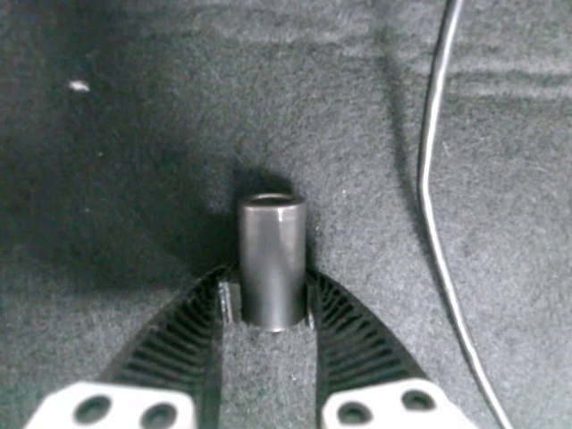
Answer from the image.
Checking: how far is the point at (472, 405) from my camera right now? Approx. 13.7 centimeters
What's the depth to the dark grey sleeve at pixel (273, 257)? Approx. 10.8 centimeters
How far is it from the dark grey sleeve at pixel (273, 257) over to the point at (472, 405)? Approx. 9.0 centimeters
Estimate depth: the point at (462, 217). Approx. 12.5 centimeters
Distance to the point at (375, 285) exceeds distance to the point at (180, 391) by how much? Approx. 4.9 centimeters
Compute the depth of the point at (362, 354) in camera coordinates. Approx. 8.9 centimeters
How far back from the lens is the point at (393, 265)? Approx. 12.7 centimeters
